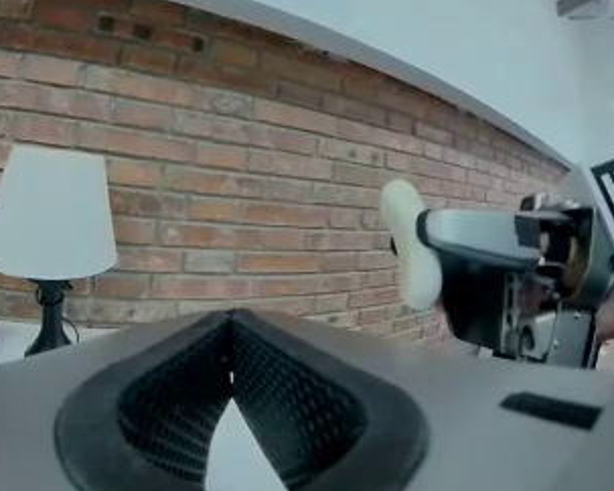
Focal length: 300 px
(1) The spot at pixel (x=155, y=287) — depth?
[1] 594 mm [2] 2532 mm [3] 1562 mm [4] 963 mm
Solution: 1
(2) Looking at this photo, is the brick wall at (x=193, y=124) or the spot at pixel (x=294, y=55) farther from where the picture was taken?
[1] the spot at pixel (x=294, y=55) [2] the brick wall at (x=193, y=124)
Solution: 1
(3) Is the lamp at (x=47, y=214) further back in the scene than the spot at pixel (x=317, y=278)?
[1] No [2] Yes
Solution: 1
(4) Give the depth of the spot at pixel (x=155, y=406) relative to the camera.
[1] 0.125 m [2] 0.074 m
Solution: 2
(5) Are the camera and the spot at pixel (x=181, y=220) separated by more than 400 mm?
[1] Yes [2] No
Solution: 1
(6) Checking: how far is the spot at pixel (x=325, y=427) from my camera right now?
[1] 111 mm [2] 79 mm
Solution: 2
